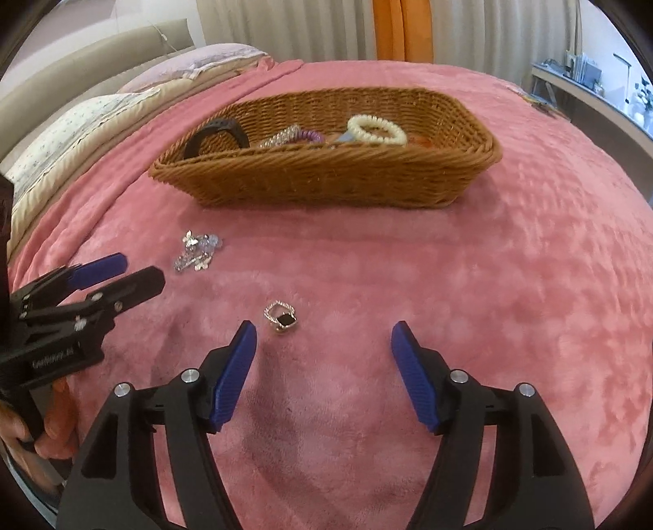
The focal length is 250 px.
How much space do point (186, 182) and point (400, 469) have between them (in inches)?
9.33

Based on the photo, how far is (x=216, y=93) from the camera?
64.9 cm

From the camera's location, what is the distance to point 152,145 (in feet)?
1.27

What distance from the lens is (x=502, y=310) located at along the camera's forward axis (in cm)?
12.0

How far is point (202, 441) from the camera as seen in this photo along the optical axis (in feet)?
0.16

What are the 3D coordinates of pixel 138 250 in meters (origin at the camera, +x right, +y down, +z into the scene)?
(-0.182, -0.014, 0.196)

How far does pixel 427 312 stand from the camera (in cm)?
12.8

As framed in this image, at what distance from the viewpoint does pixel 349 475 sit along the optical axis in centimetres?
8.1

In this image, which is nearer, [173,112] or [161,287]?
[161,287]

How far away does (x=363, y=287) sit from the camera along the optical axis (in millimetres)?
144

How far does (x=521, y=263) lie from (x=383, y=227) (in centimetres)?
10.6

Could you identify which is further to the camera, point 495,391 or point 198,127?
point 198,127

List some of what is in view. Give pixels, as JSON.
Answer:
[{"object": "cream coil tie", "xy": [378, 130]}, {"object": "ring", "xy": [282, 318]}, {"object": "silver bracelet", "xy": [282, 138]}, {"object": "purple coil tie", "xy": [308, 135]}]

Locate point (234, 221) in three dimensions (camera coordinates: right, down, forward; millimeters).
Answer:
(-76, -36, 198)

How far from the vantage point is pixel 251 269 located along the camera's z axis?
162 mm

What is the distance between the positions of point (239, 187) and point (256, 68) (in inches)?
46.18

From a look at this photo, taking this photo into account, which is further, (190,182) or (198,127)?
(198,127)

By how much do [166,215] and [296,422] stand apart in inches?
9.23
